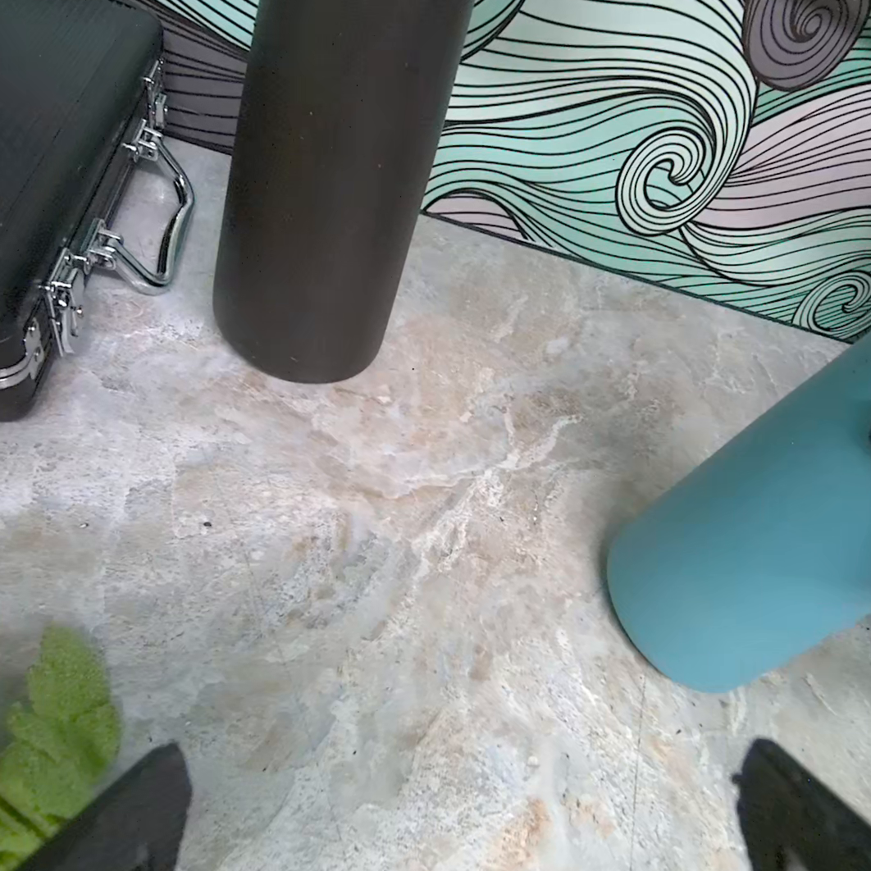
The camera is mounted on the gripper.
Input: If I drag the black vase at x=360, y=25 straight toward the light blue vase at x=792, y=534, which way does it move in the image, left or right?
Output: right
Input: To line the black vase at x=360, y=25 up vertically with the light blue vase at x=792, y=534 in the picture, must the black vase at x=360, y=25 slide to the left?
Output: no
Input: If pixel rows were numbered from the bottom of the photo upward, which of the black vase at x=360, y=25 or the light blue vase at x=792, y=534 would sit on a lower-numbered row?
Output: the light blue vase
